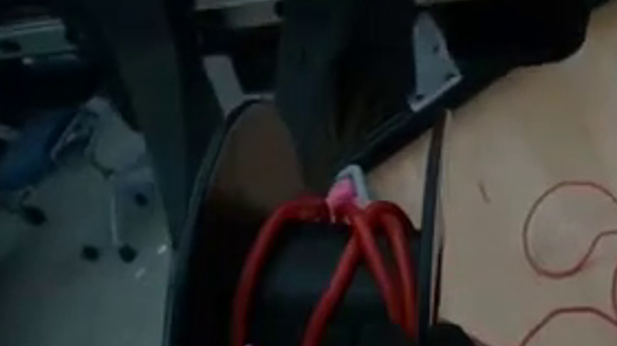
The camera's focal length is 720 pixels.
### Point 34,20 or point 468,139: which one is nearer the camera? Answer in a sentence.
The nearer one is point 34,20.

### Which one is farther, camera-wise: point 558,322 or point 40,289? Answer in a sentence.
Point 40,289 is further.

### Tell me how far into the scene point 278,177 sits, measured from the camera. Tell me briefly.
5.6 inches or so.

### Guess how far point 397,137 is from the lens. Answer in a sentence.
I'd say 24.6 inches.

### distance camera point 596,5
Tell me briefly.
Close to 22.3 inches.

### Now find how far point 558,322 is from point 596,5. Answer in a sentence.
I get 11.5 inches.

